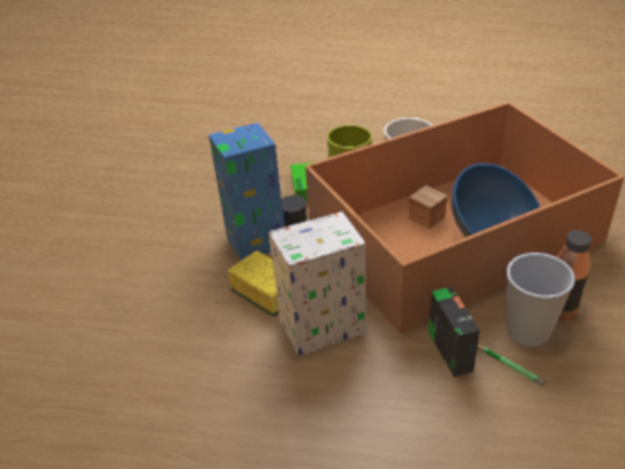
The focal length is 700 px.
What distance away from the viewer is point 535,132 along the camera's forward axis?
44.06 inches

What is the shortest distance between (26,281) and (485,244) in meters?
0.65

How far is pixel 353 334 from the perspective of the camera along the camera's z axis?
36.27 inches

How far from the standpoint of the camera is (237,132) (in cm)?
99.7

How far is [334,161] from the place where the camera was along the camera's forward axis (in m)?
1.05

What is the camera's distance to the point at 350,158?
41.86 inches

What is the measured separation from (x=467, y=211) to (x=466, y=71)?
1.858 ft

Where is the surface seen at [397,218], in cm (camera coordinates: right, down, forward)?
(13.5, -2.6, 112.0)

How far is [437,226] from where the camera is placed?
1099 mm

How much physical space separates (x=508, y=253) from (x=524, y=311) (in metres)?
0.12

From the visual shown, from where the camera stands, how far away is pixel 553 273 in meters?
0.88

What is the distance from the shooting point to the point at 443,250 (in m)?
0.87

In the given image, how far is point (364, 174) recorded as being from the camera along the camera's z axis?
3.589ft

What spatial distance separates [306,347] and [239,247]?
213mm

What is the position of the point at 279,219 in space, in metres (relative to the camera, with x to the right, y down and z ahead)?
(-0.047, -0.021, 1.046)

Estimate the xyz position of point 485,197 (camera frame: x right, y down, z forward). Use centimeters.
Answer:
(27.0, -5.9, 108.6)
